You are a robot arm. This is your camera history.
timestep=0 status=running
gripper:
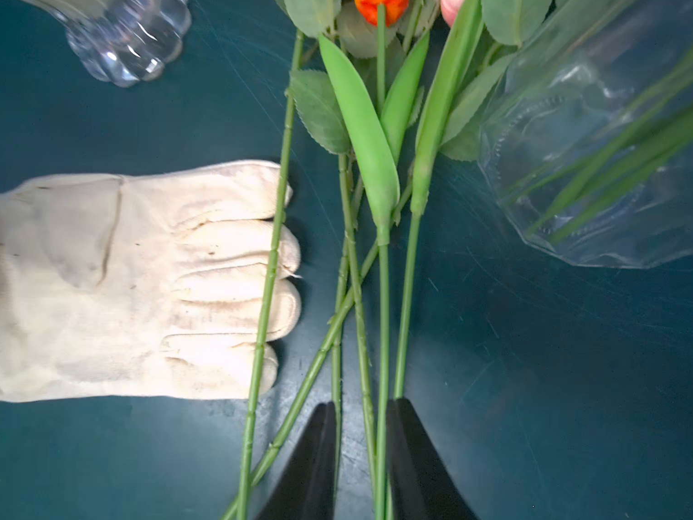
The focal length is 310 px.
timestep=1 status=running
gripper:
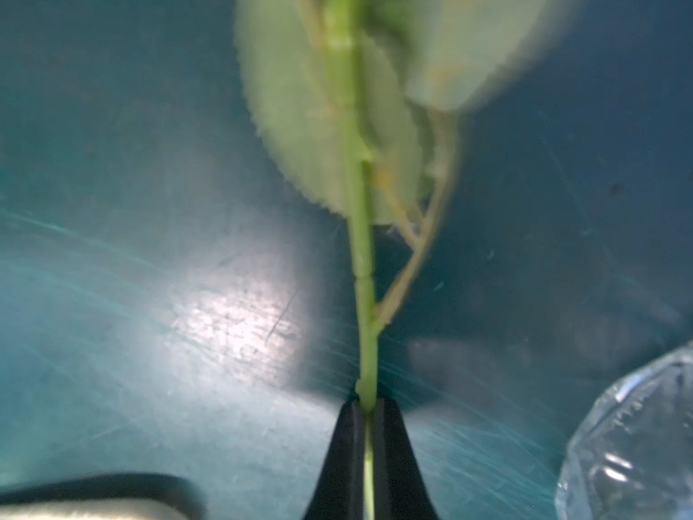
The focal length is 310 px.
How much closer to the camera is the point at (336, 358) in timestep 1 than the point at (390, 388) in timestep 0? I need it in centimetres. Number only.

9.5

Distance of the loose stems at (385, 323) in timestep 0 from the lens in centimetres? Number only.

18.1

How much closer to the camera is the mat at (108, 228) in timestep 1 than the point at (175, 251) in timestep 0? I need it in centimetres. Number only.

13.3

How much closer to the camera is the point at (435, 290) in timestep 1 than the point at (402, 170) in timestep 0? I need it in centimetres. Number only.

11.0

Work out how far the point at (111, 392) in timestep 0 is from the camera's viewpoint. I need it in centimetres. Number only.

21.0

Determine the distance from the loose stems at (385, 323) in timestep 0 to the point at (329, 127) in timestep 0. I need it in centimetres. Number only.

11.3

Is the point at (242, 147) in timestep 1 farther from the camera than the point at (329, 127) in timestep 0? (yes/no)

no

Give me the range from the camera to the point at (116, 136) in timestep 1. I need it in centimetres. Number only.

6.7

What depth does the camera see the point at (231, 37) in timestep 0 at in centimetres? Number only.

21.8

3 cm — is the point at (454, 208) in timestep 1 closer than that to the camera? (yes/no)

no

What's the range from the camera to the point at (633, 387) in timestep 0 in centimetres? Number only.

16.3

